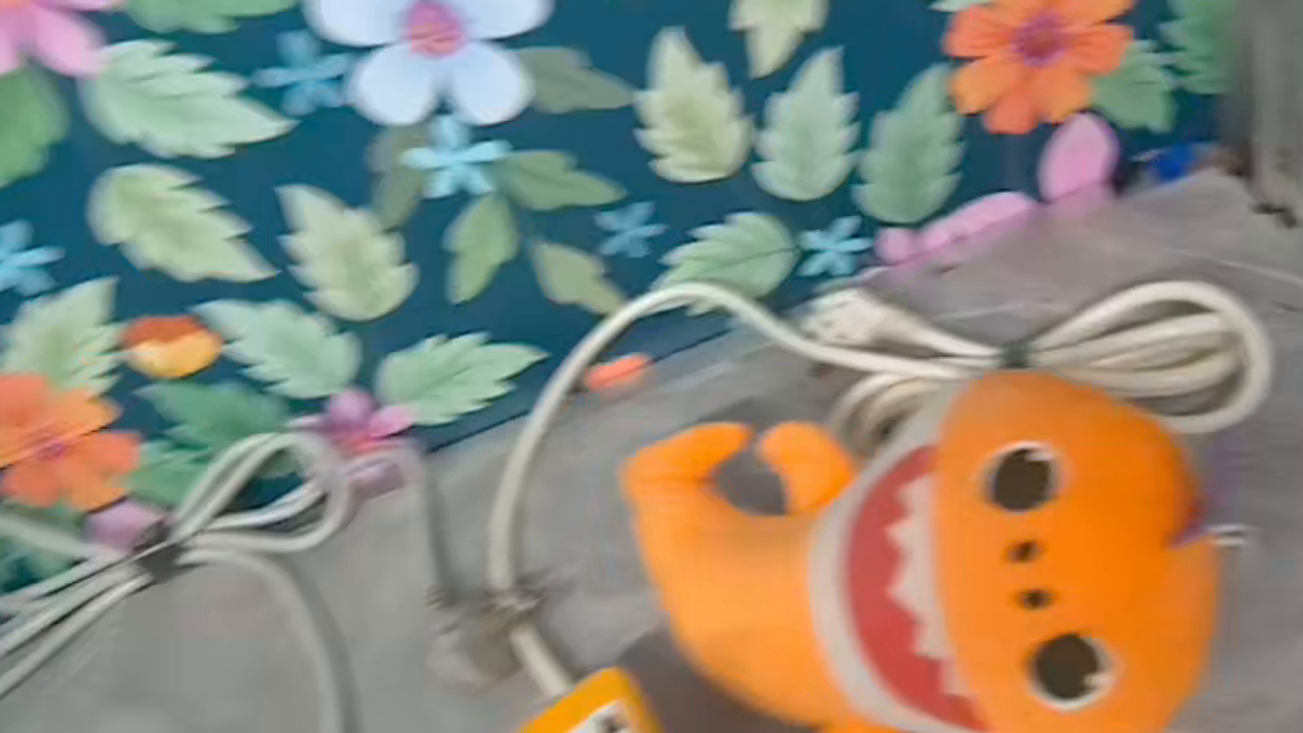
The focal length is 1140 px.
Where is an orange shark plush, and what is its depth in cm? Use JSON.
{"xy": [975, 594], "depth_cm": 32.5}
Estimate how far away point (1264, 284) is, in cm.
48.8
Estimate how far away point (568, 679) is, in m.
0.455
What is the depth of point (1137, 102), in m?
0.526
